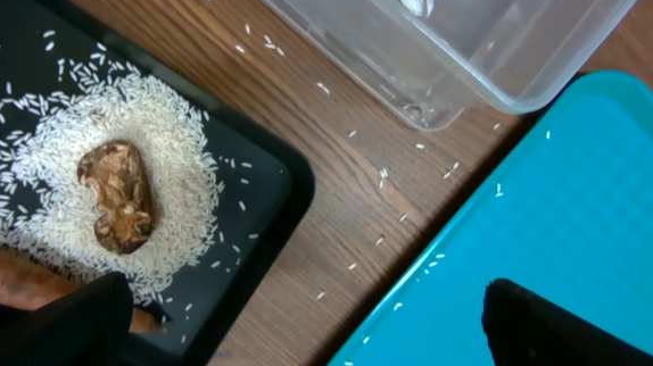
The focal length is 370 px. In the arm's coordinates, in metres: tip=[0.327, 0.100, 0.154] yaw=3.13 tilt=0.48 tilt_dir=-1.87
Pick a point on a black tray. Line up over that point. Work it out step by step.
Black tray: at (3, 8)
Going straight down, the gripper lands at: (273, 212)
Error right in the image ≈ -0.169 m
Error up in the image ≈ 0.127 m
Image right, in the arm's axes = (cos(yaw), sin(yaw)) = (cos(3.13), sin(3.13)) = (-1.000, 0.012)
Image up, in the arm's axes = (-sin(yaw), cos(yaw)) = (-0.012, -1.000)
Move = error right × image right + error up × image up = -0.169 × (-1.000, 0.012) + 0.127 × (-0.012, -1.000) = (0.167, -0.129) m
Target = tip + move = (0.327, 0.100) + (0.167, -0.129) = (0.494, -0.029) m
Distance to move = √(0.167² + (-0.129)²) = 0.211 m
Lined up before moving (within 0.02 m)? 0.211 ≥ 0.02, so no
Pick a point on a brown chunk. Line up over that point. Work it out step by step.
Brown chunk: at (112, 172)
Going straight down, the gripper lands at: (273, 212)
Error right in the image ≈ -0.099 m
Error up in the image ≈ 0.027 m
Image right, in the arm's axes = (cos(yaw), sin(yaw)) = (cos(3.13), sin(3.13)) = (-1.000, 0.012)
Image up, in the arm's axes = (-sin(yaw), cos(yaw)) = (-0.012, -1.000)
Move = error right × image right + error up × image up = -0.099 × (-1.000, 0.012) + 0.027 × (-0.012, -1.000) = (0.099, -0.028) m
Target = tip + move = (0.327, 0.100) + (0.099, -0.028) = (0.426, 0.072) m
Distance to move = √(0.099² + (-0.028)²) = 0.103 m
Lined up before moving (within 0.02 m)? 0.103 ≥ 0.02, so no
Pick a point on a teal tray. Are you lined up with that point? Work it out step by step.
Teal tray: at (570, 235)
Going straight down, the gripper lands at: (273, 212)
Error right in the image ≈ 0.227 m
Error up in the image ≈ -0.019 m
Image right, in the arm's axes = (cos(yaw), sin(yaw)) = (cos(3.13), sin(3.13)) = (-1.000, 0.012)
Image up, in the arm's axes = (-sin(yaw), cos(yaw)) = (-0.012, -1.000)
Move = error right × image right + error up × image up = 0.227 × (-1.000, 0.012) + (-0.019) × (-0.012, -1.000) = (-0.227, 0.022) m
Target = tip + move = (0.327, 0.100) + (-0.227, 0.022) = (0.100, 0.122) m
Distance to move = √((-0.227)² + 0.022²) = 0.228 m
Lined up (within 0.02 m)? 0.228 ≥ 0.02, so no
